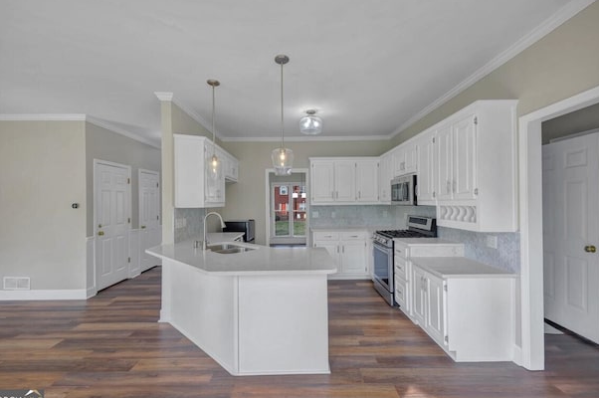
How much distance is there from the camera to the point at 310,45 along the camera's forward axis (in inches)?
96.9

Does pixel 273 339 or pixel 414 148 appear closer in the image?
pixel 273 339

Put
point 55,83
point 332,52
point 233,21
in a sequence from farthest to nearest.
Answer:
point 55,83, point 332,52, point 233,21

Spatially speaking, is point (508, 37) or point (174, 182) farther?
point (174, 182)

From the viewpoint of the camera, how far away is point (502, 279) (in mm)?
2602

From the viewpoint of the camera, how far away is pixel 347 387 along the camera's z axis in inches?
90.6

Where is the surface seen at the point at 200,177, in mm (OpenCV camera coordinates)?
(-1210, -262, 3771)

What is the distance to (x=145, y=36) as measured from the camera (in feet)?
7.64

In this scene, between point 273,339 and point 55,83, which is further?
point 55,83

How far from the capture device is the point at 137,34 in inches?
90.6

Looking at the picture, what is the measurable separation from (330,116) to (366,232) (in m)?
2.08

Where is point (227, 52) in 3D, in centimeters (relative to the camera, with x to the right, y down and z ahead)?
(-60, -123, 258)

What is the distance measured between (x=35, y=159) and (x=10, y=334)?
2.42 meters

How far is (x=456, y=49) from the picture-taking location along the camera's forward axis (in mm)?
2564

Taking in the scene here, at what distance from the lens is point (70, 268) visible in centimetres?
445

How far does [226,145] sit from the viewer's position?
5.96m

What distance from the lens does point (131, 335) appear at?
3247mm

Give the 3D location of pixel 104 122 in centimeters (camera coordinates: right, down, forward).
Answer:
(-304, -119, 483)

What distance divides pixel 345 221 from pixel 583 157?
358cm

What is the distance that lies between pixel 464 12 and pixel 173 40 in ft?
6.91

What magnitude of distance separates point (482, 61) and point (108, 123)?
513cm

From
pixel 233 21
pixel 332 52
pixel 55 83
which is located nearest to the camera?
pixel 233 21

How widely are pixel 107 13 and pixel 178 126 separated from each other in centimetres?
186
